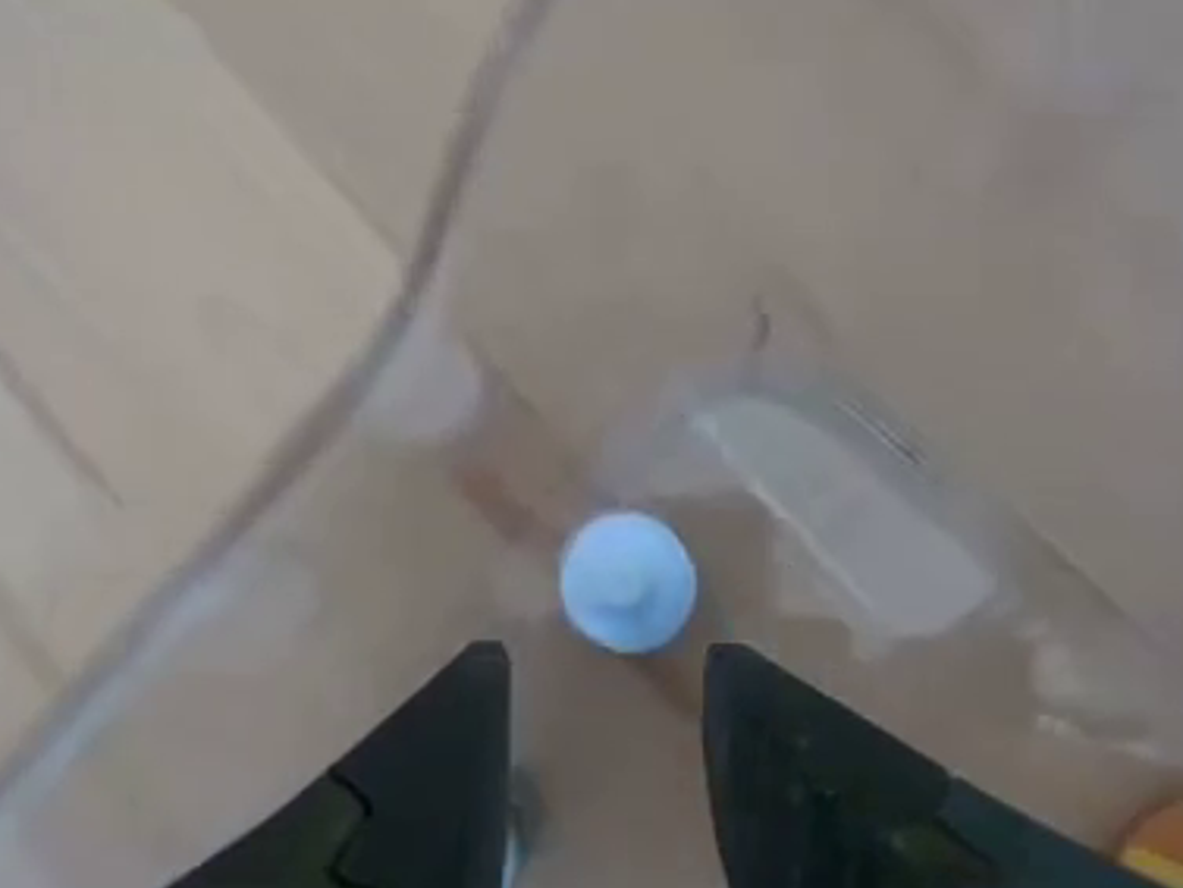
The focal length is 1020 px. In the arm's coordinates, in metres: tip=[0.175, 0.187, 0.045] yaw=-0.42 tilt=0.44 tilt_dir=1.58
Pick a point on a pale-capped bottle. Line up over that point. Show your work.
Pale-capped bottle: at (626, 578)
Where the gripper would land: (655, 654)
Error right in the image ≈ -0.004 m
Error up in the image ≈ 0.012 m
Image right, in the arm's axes = (cos(yaw), sin(yaw)) = (cos(-0.42), sin(-0.42)) = (0.913, -0.408)
Image up, in the arm's axes = (-sin(yaw), cos(yaw)) = (0.408, 0.913)
Move = error right × image right + error up × image up = -0.004 × (0.913, -0.408) + 0.012 × (0.408, 0.913) = (0.001, 0.013) m
Goal = tip + move = (0.175, 0.187) + (0.001, 0.013) = (0.176, 0.200) m
Length of the move = √(0.001² + 0.013²) = 0.013 m
Lined up already (within 0.02 m)? 0.013 < 0.02, so yes
